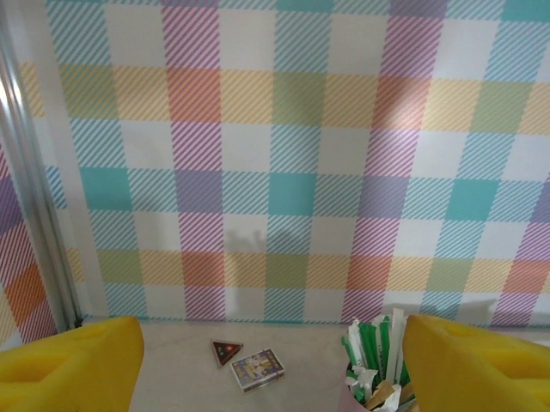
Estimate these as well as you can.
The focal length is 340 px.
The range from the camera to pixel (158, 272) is 71.1 centimetres.
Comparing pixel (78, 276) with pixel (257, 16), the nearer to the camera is pixel (257, 16).
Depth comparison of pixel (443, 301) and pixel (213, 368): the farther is pixel (443, 301).
